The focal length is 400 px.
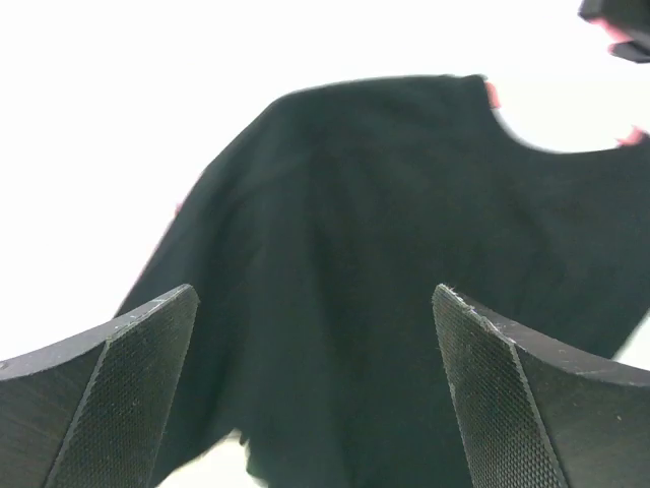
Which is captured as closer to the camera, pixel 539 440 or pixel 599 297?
pixel 539 440

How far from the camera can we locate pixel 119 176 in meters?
0.691

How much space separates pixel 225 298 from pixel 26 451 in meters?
0.520

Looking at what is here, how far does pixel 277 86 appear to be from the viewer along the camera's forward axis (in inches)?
28.18

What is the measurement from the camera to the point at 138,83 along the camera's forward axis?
0.670 m

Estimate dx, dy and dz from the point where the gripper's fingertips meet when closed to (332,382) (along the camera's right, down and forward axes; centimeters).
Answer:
(1.0, 16.8, 41.4)

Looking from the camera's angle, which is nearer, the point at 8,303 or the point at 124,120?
the point at 8,303

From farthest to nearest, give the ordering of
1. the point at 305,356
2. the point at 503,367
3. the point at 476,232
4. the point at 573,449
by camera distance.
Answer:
1. the point at 476,232
2. the point at 305,356
3. the point at 503,367
4. the point at 573,449

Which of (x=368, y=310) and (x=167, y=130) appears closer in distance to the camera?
(x=368, y=310)

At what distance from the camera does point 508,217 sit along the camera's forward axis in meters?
0.625

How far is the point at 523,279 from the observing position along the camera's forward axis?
60.9 cm

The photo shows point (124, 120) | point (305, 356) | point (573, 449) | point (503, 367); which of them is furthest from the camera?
point (124, 120)

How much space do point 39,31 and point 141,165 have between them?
9.33 inches

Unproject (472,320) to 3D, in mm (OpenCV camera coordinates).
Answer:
(37, 19, 104)

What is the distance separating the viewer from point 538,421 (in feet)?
0.229

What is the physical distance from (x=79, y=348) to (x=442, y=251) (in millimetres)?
561

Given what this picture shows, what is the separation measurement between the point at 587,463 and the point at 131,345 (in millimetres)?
104

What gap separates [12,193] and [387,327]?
0.564m

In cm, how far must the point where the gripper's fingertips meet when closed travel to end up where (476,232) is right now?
52.2

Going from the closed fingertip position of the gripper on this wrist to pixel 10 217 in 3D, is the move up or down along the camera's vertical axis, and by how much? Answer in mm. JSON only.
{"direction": "up", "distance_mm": 67}

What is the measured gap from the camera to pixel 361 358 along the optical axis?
57.1 centimetres

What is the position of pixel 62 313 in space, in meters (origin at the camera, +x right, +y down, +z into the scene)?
(-0.452, 0.112, 0.658)

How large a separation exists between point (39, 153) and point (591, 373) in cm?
70.9

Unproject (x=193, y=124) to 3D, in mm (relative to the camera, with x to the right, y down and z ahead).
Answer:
(-258, -229, 736)

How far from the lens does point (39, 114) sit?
560 millimetres

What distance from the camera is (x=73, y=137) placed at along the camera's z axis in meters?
0.613

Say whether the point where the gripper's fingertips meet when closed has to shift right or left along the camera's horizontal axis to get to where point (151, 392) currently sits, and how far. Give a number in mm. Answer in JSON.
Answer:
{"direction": "left", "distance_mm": 45}
